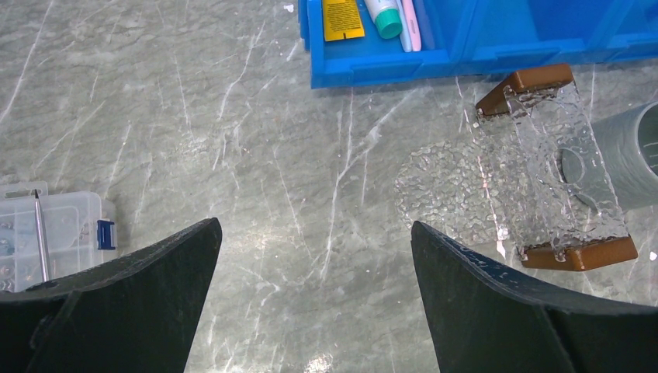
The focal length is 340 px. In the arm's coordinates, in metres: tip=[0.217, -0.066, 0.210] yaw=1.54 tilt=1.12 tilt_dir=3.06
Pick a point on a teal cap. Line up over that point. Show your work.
Teal cap: at (387, 21)
Where the gripper would land: (304, 249)
Error right in the image ≈ 0.085 m
Error up in the image ≈ 0.247 m
Image right, in the arm's axes = (cos(yaw), sin(yaw)) = (cos(1.54), sin(1.54)) = (0.031, 1.000)
Image up, in the arm's axes = (-sin(yaw), cos(yaw)) = (-1.000, 0.031)
Move = error right × image right + error up × image up = 0.085 × (0.031, 1.000) + 0.247 × (-1.000, 0.031) = (-0.244, 0.093) m
New position = tip + move = (0.217, -0.066) + (-0.244, 0.093) = (-0.027, 0.027) m
Length of the move = √((-0.244)² + 0.093²) = 0.261 m
Lined up before the move (within 0.02 m)? 0.261 ≥ 0.02, so no
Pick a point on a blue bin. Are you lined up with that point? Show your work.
Blue bin: at (567, 29)
Where the gripper would land: (304, 249)
Error right in the image ≈ 0.287 m
Error up in the image ≈ 0.242 m
Image right, in the arm's axes = (cos(yaw), sin(yaw)) = (cos(1.54), sin(1.54)) = (0.031, 1.000)
Image up, in the arm's axes = (-sin(yaw), cos(yaw)) = (-1.000, 0.031)
Move = error right × image right + error up × image up = 0.287 × (0.031, 1.000) + 0.242 × (-1.000, 0.031) = (-0.233, 0.295) m
New position = tip + move = (0.217, -0.066) + (-0.233, 0.295) = (-0.016, 0.229) m
Length of the move = √((-0.233)² + 0.295²) = 0.376 m
Lined up (within 0.02 m)? 0.376 ≥ 0.02, so no
